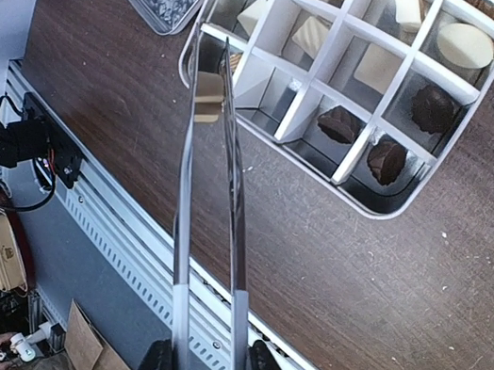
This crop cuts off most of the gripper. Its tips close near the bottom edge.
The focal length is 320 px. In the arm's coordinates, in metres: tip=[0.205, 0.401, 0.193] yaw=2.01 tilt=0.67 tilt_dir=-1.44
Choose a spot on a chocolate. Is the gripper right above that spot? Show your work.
Chocolate: at (386, 156)
Going straight down, the gripper lands at: (347, 209)
Gap right in the image ≈ 0.030 m
Gap up in the image ≈ 0.047 m
Image right, in the arm's axes = (cos(yaw), sin(yaw)) = (cos(2.01), sin(2.01)) = (-0.425, 0.905)
Image up, in the arm's axes = (-sin(yaw), cos(yaw)) = (-0.905, -0.425)
Move = gap right × image right + gap up × image up = 0.030 × (-0.425, 0.905) + 0.047 × (-0.905, -0.425) = (-0.055, 0.007) m
Goal = tip + move = (0.205, 0.401) + (-0.055, 0.007) = (0.150, 0.408) m
Distance to move = √((-0.055)² + 0.007²) = 0.055 m
Lined up (within 0.02 m)? 0.055 ≥ 0.02, so no
